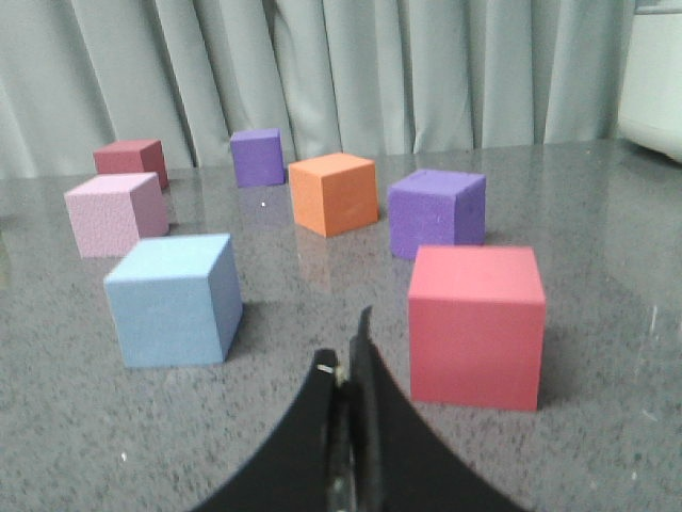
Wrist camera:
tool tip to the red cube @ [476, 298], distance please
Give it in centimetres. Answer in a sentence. It's 13.8 centimeters.
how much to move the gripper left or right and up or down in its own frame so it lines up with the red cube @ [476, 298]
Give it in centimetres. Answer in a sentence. It's 6.0 centimeters right and 3.7 centimeters down.
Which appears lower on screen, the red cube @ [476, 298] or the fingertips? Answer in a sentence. The fingertips are lower in the photo.
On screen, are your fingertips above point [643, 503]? Yes.
